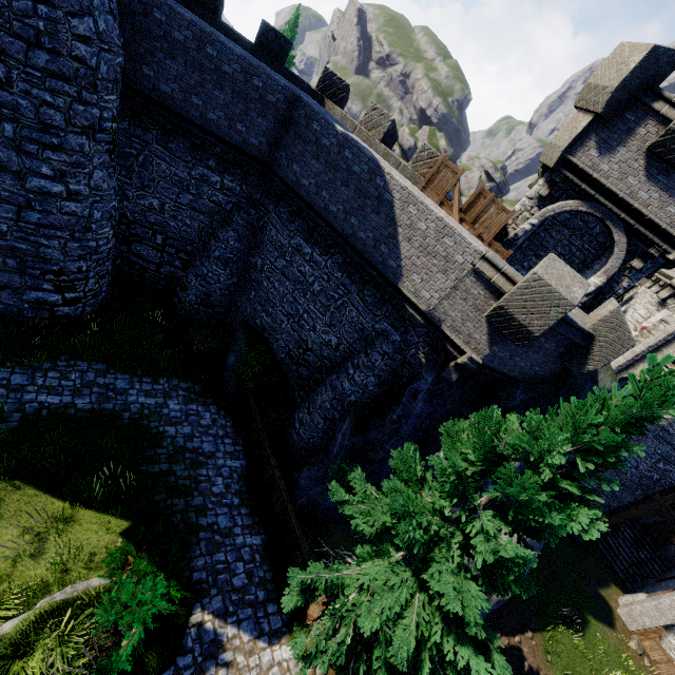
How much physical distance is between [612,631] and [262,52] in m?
32.6

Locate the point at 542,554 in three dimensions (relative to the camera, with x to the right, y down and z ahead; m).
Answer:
(11.51, 12.16, 18.94)

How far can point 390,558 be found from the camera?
8.23 metres

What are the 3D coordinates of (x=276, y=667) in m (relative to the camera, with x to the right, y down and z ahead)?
(-1.46, 7.94, 8.13)

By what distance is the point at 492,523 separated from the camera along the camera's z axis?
6.59 meters

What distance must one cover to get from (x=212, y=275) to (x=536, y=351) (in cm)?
1307

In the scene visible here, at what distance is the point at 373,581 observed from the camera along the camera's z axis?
781cm

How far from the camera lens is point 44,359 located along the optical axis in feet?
37.7

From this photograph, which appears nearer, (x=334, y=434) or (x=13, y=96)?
(x=13, y=96)

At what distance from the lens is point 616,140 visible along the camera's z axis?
10.8 metres

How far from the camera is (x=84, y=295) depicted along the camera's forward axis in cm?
1295

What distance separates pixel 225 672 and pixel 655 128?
18.6m

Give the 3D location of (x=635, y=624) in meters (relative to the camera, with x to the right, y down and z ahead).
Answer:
(16.25, 15.67, 18.41)

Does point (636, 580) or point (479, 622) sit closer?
point (479, 622)

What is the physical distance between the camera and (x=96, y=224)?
37.2 feet

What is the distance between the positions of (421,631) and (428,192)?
44.6 ft

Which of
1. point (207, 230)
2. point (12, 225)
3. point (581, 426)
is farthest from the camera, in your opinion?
point (207, 230)

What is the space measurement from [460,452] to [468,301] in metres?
4.77

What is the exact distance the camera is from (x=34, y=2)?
782 cm

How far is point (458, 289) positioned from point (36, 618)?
39.5ft

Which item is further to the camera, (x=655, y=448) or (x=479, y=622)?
(x=655, y=448)

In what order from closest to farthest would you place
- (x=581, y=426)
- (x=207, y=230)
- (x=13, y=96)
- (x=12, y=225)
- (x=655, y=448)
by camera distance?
(x=581, y=426) → (x=13, y=96) → (x=12, y=225) → (x=207, y=230) → (x=655, y=448)

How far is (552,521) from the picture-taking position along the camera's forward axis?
18.0ft
